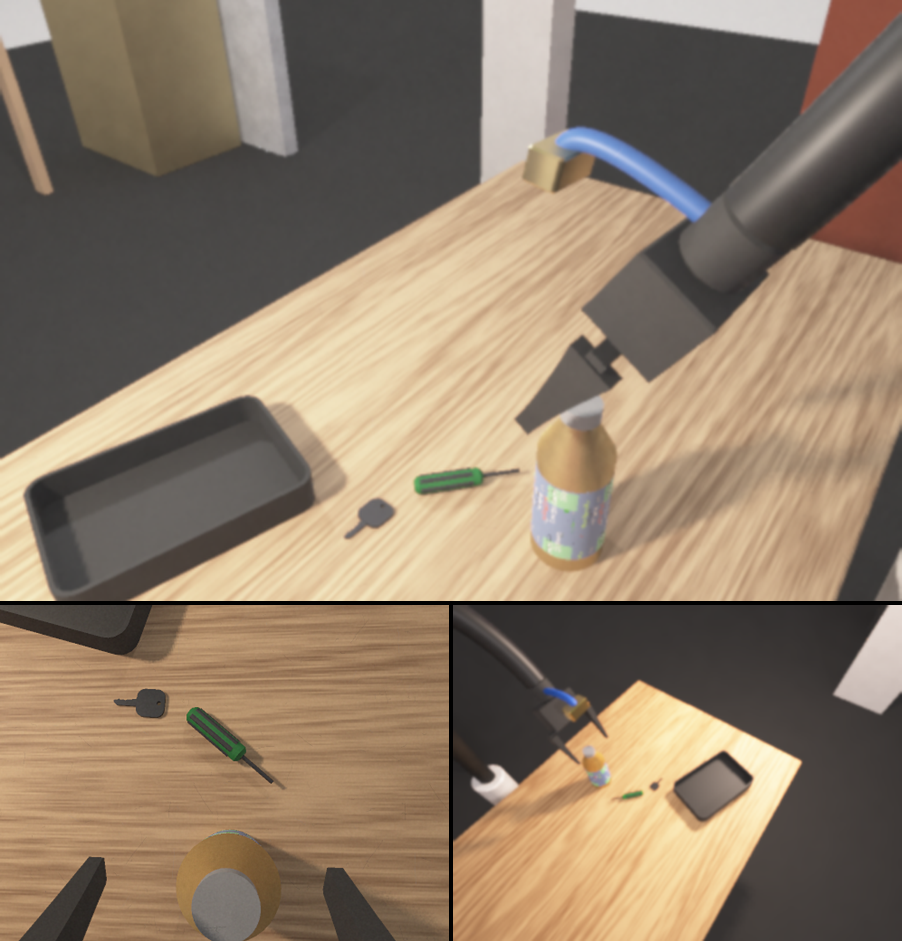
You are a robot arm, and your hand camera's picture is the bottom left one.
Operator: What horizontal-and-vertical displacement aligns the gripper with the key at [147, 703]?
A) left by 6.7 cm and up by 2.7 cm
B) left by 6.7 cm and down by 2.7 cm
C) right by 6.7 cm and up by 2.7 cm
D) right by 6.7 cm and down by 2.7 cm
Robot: A
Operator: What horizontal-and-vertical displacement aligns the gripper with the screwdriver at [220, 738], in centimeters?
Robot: right by 0.1 cm and up by 0.5 cm
